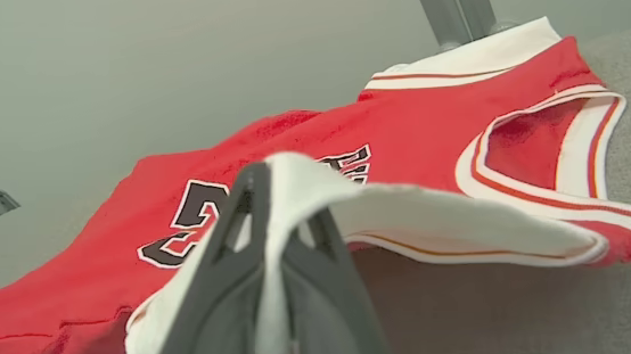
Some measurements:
Is the spot at pixel (155, 87) out past 2 m from the camera? Answer in JSON.

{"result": false}

In this picture, how far from the camera is the spot at pixel (529, 8) (metres)? Answer in JSON.

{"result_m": 0.671}

Is it the case that the spot at pixel (263, 100) lies farther from the camera than the spot at pixel (40, 217)? Answer in JSON.

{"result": true}

Hey, which is nearer the camera, the spot at pixel (15, 162) or the spot at pixel (62, 25)? Answer in JSON.

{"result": "spot at pixel (62, 25)"}

How far are the spot at pixel (40, 217) and the spot at pixel (155, 87) from each other (metres)? Answer in JSON.

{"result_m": 0.318}

What's the depth to the spot at pixel (407, 30) (metres)? Answer in JSON.

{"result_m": 0.711}

